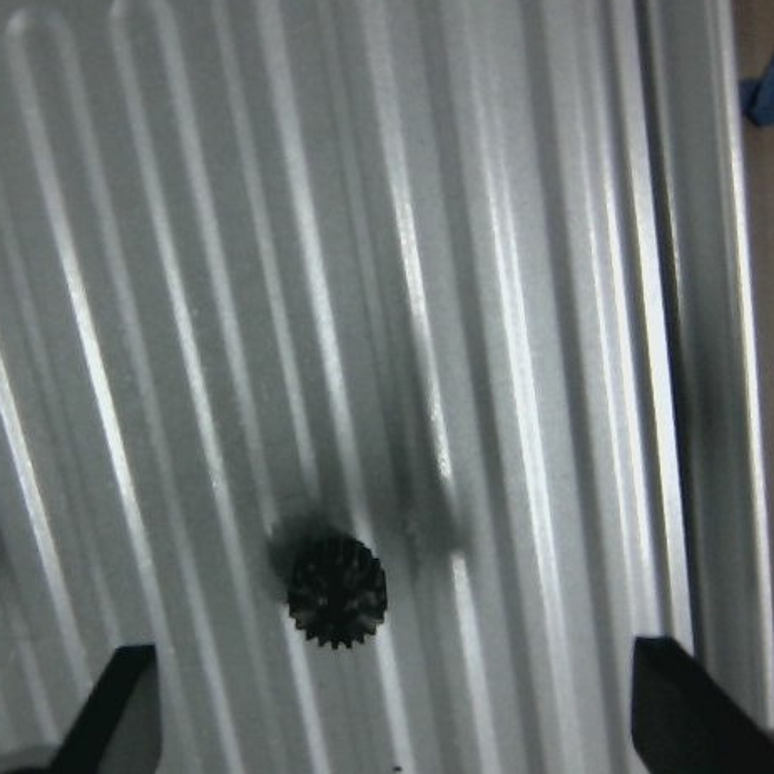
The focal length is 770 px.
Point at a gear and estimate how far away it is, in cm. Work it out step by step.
Pixel: (338, 602)
Endpoints: (332, 537), (341, 644)
Size in pixels = sqrt((341 - 332)^2 + (644 - 537)^2) = 107 px
Actual size: about 2.2 cm
Distance from the camera = focal length * actual size / size in pixels = 770 * 2.2 / 107 = 15.8 cm
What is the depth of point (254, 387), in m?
0.165
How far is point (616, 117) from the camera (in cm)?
15.7
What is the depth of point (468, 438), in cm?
17.0
